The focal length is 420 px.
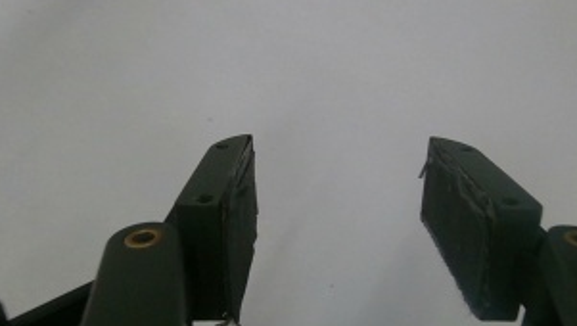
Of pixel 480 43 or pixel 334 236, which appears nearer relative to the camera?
pixel 334 236

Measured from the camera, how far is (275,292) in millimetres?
161

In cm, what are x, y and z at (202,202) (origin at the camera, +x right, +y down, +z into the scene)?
(-1.7, 0.8, 8.2)

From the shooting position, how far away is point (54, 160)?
170 mm

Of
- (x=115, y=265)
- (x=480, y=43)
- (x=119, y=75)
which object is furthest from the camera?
(x=480, y=43)

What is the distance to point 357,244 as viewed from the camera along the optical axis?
0.17 metres

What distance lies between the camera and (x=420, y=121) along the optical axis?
191 mm

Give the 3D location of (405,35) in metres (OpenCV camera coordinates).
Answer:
(0.059, -0.064, 0.207)

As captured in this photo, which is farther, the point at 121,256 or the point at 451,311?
the point at 451,311

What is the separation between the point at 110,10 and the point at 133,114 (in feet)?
0.17

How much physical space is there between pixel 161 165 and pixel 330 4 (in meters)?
0.11

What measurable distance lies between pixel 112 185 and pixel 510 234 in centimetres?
14.5

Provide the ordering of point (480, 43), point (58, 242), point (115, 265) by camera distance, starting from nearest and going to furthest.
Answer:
1. point (115, 265)
2. point (58, 242)
3. point (480, 43)

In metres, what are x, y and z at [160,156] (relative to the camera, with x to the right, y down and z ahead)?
(-0.052, -0.003, 0.174)

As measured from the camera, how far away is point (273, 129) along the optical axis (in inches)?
7.21

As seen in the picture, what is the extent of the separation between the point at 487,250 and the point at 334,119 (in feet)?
0.39

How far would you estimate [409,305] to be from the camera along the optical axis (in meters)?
0.16

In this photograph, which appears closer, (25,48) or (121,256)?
(121,256)

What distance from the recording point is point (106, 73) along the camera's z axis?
0.604 feet

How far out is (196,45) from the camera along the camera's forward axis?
19.3 centimetres

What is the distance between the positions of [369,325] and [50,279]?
12.0 centimetres

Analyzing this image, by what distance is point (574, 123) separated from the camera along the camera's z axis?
20.0 cm

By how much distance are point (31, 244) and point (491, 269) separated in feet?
0.52
